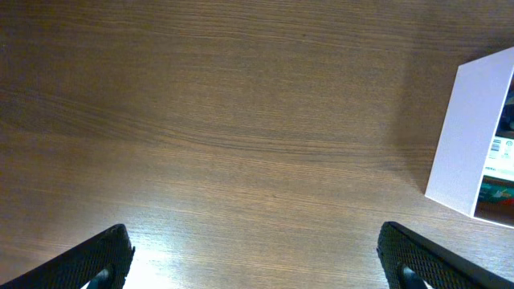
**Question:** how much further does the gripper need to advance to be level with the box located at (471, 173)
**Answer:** 179 mm.

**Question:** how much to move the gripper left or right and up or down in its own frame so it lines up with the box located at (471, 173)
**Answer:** 243 mm to the right; 86 mm down.

